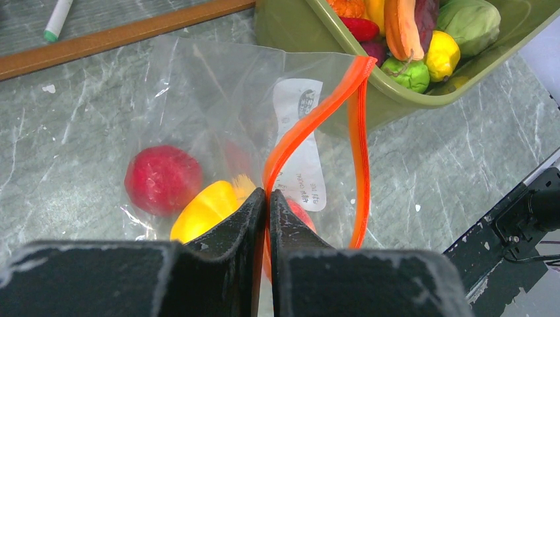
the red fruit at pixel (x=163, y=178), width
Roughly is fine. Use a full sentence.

Side to side, the width of the red fruit at pixel (x=163, y=178) is about 7 cm.

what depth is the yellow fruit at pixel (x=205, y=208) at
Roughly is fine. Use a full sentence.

From where the picture was taken, the yellow fruit at pixel (x=205, y=208) is about 27 cm away.

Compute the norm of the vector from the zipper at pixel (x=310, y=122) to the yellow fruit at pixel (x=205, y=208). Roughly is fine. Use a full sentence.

The real-world distance between the zipper at pixel (x=310, y=122) and the yellow fruit at pixel (x=205, y=208) is approximately 17 cm.

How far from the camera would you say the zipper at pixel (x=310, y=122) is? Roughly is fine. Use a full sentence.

Seen from the camera, the zipper at pixel (x=310, y=122) lies at a depth of 14 cm.

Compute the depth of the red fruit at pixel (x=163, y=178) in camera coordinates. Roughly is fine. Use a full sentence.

As far as I can tell, the red fruit at pixel (x=163, y=178) is 28 cm from the camera.

